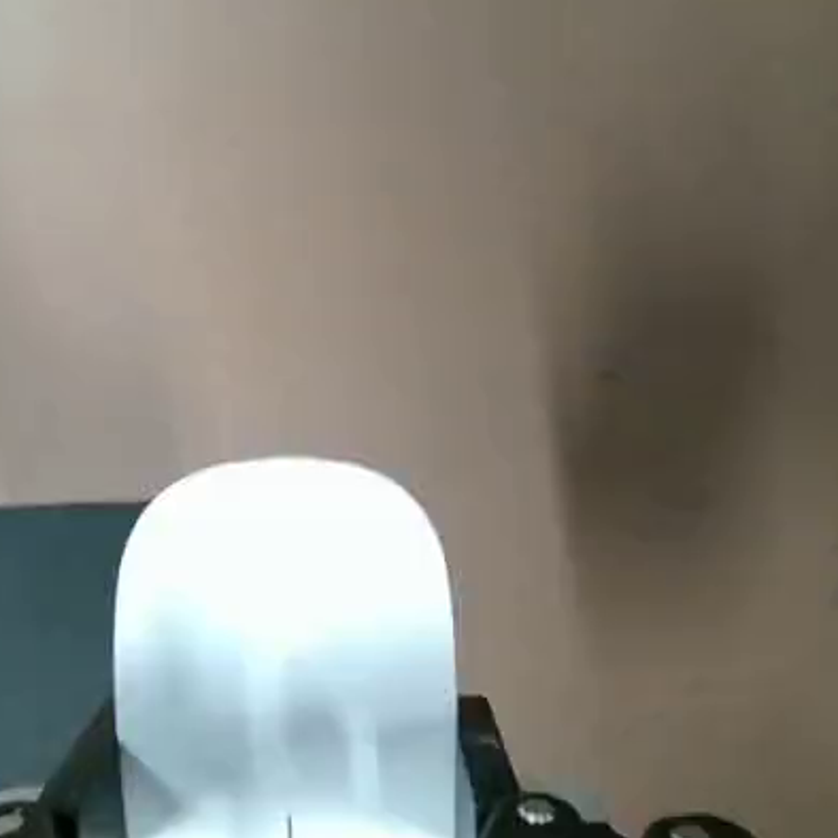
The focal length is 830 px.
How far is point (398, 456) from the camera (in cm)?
27.6
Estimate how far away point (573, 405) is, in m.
0.266
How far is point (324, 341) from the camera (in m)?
0.278
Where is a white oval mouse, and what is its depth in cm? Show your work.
Pixel: (288, 624)
Endpoints: (115, 700), (456, 700)
Apparent span = 456 - 115 = 341 px
Real span ≈ 6.0 cm
Depth = focal length · real span / apparent span = 830 · 6.0 / 341 = 14.6 cm
